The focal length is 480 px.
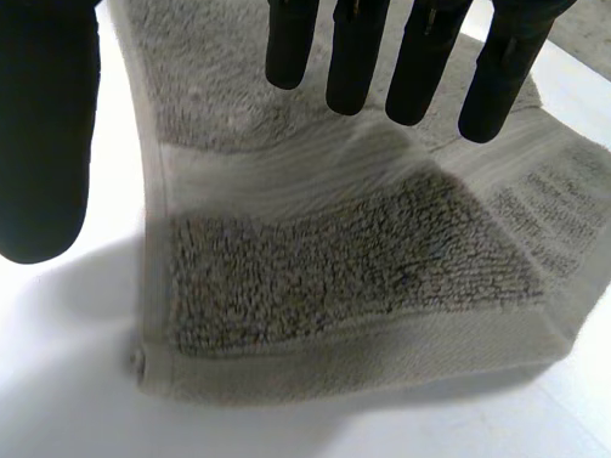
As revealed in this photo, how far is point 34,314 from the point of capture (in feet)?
0.40

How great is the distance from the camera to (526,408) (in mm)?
165

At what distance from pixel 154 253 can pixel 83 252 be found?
21 mm

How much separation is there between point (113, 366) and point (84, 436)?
1.8cm

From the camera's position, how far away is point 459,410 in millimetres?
154

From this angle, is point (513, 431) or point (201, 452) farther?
point (513, 431)

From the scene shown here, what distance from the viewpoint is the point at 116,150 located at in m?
0.17

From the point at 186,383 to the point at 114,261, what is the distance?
0.146 feet

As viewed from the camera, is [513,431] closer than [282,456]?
No

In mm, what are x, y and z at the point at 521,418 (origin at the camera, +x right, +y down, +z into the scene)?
(72, 63, 161)

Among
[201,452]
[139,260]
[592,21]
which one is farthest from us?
[592,21]

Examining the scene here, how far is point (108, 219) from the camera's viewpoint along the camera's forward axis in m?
0.15

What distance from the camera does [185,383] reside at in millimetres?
125

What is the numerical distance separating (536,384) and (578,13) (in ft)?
1.90

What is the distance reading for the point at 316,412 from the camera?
0.441 ft

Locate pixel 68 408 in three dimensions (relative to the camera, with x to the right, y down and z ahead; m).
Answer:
(-0.058, 0.044, 0.113)

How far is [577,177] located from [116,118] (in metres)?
0.26

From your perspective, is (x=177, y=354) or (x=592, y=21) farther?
(x=592, y=21)

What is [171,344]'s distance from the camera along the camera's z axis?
0.13 meters

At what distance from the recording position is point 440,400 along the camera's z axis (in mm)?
153

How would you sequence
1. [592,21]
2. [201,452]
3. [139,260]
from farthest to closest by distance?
1. [592,21]
2. [139,260]
3. [201,452]

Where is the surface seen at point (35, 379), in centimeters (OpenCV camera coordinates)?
(-6.7, 3.7, 11.4)

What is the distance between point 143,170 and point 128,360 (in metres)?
0.07
